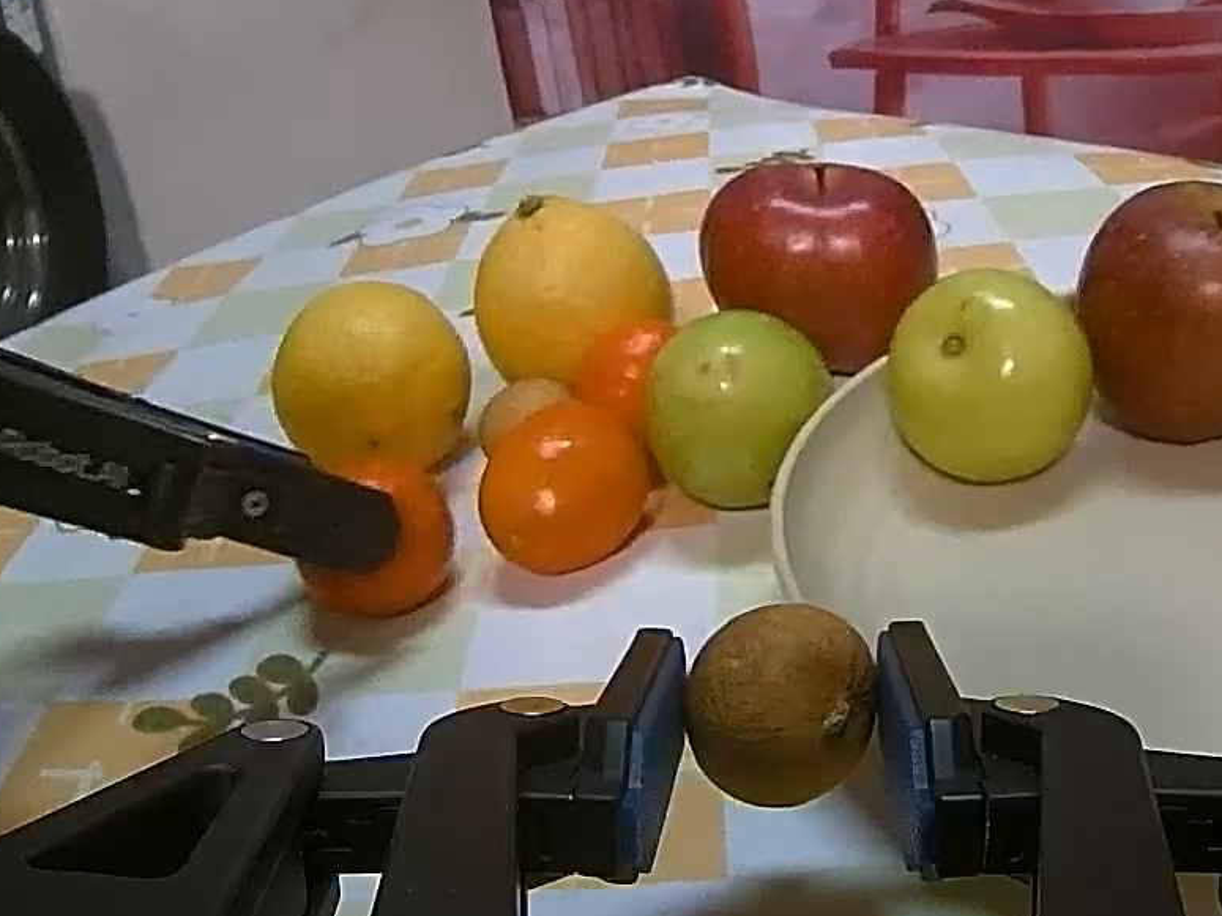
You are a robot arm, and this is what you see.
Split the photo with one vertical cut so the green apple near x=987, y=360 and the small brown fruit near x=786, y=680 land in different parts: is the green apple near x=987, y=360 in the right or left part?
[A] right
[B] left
A
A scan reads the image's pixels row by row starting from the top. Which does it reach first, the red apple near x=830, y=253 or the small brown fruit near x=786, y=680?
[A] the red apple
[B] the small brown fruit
A
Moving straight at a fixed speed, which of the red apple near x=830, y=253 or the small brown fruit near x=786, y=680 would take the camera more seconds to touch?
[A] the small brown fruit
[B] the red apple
B
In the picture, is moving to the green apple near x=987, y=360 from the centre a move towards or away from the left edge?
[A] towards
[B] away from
B
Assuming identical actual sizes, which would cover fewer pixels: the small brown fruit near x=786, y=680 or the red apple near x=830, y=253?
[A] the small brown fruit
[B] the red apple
B
